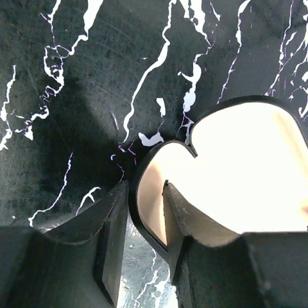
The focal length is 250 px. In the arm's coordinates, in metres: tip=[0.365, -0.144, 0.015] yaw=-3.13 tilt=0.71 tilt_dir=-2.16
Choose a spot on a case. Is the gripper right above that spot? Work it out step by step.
Case: at (249, 173)
Where the gripper would land: (144, 188)
Gap right in the picture ≈ 0.065 m
Gap up in the picture ≈ 0.005 m
Picture right, in the arm's axes = (cos(yaw), sin(yaw)) = (cos(-3.13), sin(-3.13)) = (-1.000, -0.012)
Picture up, in the arm's axes = (-sin(yaw), cos(yaw)) = (0.012, -1.000)
Move = gap right · picture right + gap up · picture up = 0.065 · (-1.000, -0.012) + 0.005 · (0.012, -1.000) = (-0.065, -0.006) m
New position = tip + move = (0.365, -0.144) + (-0.065, -0.006) = (0.300, -0.150) m
Distance to move = √((-0.065)² + (-0.006)²) = 0.065 m
Lined up (within 0.02 m)? 0.065 ≥ 0.02, so no
